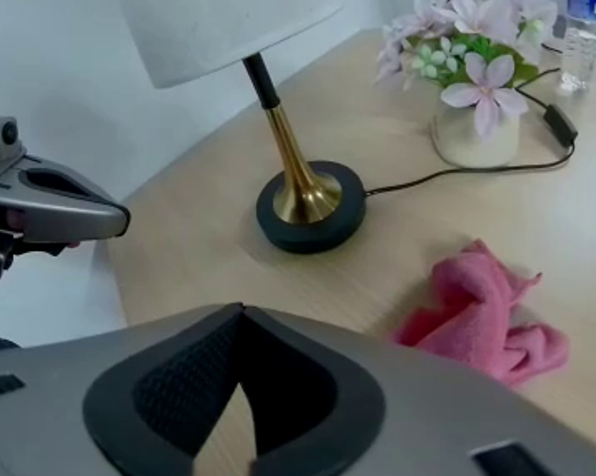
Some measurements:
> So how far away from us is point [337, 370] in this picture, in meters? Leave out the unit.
0.072
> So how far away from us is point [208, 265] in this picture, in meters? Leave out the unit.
0.303
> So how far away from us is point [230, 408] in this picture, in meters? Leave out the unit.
0.202
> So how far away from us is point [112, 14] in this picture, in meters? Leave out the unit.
0.263
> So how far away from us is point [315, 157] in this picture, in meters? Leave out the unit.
0.370
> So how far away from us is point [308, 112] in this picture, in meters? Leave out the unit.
0.458
